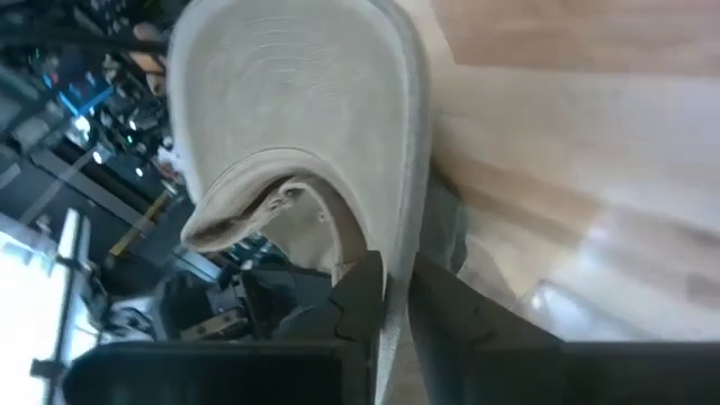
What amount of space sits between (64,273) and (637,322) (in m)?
3.684

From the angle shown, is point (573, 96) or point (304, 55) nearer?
point (304, 55)

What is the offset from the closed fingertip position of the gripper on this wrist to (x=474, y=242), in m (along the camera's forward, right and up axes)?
(0.338, 0.127, -0.025)

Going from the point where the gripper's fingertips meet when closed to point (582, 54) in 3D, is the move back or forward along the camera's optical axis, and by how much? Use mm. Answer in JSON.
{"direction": "forward", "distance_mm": 43}

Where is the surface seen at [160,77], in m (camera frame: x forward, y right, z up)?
(1.852, -1.035, 0.665)

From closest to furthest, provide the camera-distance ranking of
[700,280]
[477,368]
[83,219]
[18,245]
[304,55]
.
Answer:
[477,368]
[304,55]
[700,280]
[18,245]
[83,219]

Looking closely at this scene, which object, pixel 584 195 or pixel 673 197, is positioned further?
pixel 584 195

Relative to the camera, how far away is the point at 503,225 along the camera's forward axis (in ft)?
1.140

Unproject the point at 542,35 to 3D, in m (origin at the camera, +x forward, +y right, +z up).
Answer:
(0.158, 0.079, 0.075)

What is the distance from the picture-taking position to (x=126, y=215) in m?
3.108

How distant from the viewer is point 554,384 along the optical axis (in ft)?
0.127

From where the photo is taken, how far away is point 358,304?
0.071m

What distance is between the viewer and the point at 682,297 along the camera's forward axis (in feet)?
0.765

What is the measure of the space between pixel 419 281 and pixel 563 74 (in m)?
0.137

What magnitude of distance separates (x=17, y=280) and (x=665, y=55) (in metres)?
3.744

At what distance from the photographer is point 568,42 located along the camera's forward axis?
0.499 feet

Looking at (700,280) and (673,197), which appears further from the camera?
(700,280)

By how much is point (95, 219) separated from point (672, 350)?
12.570 ft

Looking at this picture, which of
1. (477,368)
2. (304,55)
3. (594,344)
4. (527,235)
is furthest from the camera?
(527,235)

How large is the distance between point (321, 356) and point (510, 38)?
18.3 cm

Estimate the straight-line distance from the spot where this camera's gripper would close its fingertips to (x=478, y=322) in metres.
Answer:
0.046

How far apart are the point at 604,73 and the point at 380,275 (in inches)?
5.41

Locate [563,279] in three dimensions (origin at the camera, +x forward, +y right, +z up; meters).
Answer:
(0.342, 0.189, -0.069)

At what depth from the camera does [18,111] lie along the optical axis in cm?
222.0

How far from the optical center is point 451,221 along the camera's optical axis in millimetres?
347

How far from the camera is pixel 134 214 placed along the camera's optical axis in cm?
313.3

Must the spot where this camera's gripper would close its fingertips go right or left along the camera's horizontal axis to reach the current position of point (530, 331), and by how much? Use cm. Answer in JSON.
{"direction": "right", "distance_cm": 1.8}
